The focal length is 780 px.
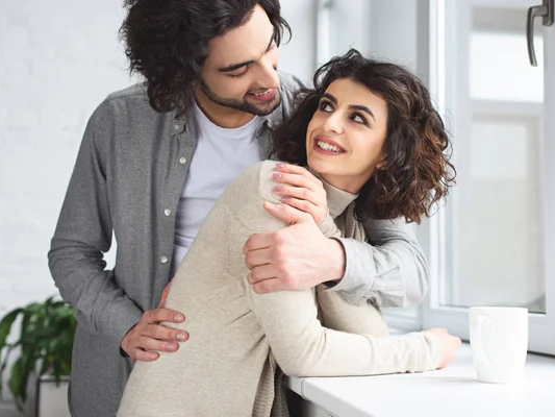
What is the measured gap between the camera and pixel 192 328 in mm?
1226

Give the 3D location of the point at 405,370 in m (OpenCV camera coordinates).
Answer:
(0.20, 0.25, 1.22)

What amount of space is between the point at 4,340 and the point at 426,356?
199 cm

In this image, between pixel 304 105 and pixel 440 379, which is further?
pixel 304 105

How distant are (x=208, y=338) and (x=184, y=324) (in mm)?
45

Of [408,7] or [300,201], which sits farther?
[408,7]

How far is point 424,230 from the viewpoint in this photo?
7.27 feet

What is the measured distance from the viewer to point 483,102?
1.97 metres

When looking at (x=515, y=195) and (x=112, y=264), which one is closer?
(x=515, y=195)

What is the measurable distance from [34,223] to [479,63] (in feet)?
6.24

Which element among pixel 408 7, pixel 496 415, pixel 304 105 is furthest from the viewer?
pixel 408 7

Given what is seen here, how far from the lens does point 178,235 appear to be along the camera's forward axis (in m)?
1.65

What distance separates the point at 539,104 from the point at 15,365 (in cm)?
206

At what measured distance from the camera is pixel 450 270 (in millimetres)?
2170

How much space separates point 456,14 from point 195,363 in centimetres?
136

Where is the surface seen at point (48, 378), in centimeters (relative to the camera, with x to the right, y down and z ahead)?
(-78, 58, 266)

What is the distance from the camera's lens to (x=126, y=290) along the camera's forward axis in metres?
1.67

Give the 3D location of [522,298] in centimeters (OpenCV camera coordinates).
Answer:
(56, 21, 180)

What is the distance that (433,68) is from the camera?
86.9 inches

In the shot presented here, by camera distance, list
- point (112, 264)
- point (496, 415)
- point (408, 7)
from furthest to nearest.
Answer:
point (112, 264), point (408, 7), point (496, 415)

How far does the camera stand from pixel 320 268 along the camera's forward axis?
1149 mm

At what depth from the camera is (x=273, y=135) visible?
1544 millimetres

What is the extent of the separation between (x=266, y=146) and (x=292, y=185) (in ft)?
1.49
